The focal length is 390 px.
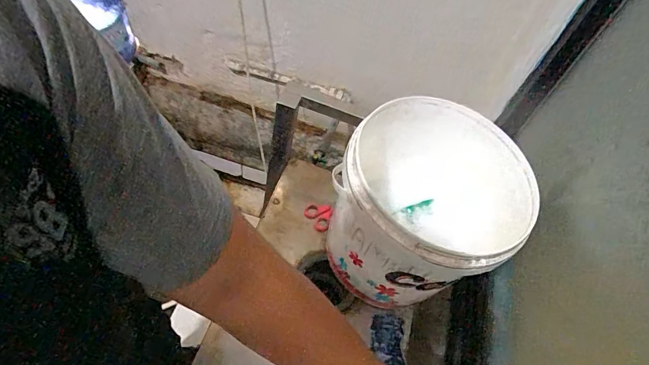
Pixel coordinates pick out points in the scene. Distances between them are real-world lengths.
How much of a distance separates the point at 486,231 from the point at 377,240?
0.283 meters

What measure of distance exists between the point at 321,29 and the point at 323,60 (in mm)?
88

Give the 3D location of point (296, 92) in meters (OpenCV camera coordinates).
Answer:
(-0.088, -0.286, 1.239)

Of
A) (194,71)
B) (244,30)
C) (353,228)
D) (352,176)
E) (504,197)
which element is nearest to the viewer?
(352,176)

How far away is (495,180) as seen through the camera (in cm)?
70.5

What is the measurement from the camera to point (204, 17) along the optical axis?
3.708ft

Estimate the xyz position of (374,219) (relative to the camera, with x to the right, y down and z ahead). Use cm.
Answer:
(7.0, 5.1, 53.7)

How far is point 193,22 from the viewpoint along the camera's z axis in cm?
115.2

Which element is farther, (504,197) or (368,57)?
(368,57)

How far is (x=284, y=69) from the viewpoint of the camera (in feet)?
3.919

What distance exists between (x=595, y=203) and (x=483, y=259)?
0.160m

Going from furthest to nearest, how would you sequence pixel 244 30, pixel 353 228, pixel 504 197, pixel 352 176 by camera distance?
pixel 244 30
pixel 504 197
pixel 353 228
pixel 352 176

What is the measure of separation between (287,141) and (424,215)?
13.39 inches

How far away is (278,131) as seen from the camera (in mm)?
841

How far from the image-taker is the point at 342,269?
738mm

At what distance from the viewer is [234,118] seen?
53.96 inches

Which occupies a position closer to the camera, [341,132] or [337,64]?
[337,64]

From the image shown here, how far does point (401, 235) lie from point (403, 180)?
12.71 inches

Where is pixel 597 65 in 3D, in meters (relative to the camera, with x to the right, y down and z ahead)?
(0.506, -0.216, 0.712)

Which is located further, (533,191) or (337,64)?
(337,64)

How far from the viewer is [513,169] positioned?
0.659 metres

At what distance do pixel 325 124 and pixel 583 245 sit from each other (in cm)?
92.0

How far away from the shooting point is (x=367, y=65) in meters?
1.201
